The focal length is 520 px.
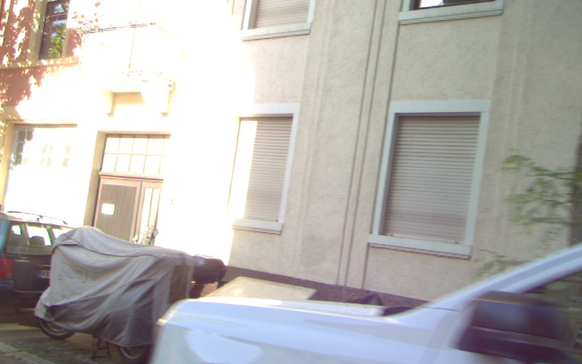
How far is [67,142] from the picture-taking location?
1545cm

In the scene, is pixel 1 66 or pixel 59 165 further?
pixel 1 66

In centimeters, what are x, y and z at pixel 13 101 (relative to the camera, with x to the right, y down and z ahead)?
(-713, -196, 1383)

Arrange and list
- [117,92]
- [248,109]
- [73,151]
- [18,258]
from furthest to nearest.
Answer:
1. [73,151]
2. [117,92]
3. [248,109]
4. [18,258]

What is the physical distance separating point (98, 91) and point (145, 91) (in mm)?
1623

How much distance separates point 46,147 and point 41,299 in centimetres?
960

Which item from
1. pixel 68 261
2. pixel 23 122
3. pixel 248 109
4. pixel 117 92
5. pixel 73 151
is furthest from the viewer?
pixel 23 122

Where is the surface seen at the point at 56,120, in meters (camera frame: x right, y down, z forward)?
(-5.63, -1.39, 12.81)

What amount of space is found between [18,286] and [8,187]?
8298mm

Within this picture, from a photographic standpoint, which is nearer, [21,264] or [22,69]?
[21,264]

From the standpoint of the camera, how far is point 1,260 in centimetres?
660

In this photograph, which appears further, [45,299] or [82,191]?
[82,191]

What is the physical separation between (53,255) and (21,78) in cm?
915

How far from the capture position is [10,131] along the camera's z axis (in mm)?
14105

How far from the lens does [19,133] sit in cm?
1415

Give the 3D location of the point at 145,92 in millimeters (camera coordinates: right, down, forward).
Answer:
(-2836, -1638, 10411)

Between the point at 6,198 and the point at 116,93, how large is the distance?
496 cm

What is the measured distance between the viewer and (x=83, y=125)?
475 inches

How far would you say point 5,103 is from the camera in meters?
14.0

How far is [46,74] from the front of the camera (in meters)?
13.2

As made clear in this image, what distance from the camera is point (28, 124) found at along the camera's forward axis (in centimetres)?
1370

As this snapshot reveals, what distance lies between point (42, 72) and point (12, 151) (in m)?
2.35

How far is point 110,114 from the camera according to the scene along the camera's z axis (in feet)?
38.4
